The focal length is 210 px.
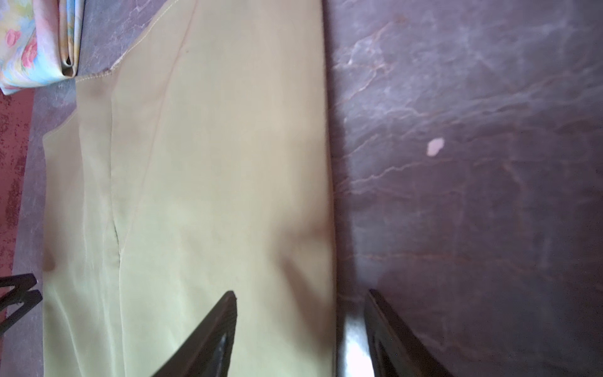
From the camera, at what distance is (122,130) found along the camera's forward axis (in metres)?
0.211

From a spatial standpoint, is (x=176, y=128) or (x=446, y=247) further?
(x=176, y=128)

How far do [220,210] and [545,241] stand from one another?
0.142 metres

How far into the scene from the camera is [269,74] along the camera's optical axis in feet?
0.396

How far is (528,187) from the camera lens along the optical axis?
7.5 centimetres

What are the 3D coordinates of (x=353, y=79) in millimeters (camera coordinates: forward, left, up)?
(107, -28, 49)

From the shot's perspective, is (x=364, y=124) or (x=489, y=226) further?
(x=364, y=124)

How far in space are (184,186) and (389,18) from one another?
0.148 m

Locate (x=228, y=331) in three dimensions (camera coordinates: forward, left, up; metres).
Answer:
(0.083, 0.027, -0.055)

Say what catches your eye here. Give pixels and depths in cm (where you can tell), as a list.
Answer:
- floral skirt (29, 42)
- olive skirt (212, 163): 13.3 cm

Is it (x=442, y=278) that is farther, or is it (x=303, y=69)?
(x=303, y=69)

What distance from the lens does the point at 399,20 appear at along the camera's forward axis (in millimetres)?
99

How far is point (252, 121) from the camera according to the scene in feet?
0.400

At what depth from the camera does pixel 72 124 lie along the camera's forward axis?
0.295 m

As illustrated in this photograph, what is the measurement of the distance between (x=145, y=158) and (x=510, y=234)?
8.88 inches

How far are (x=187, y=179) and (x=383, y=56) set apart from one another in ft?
0.439

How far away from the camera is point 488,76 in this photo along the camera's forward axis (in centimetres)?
8.2

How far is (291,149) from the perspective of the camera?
0.116m
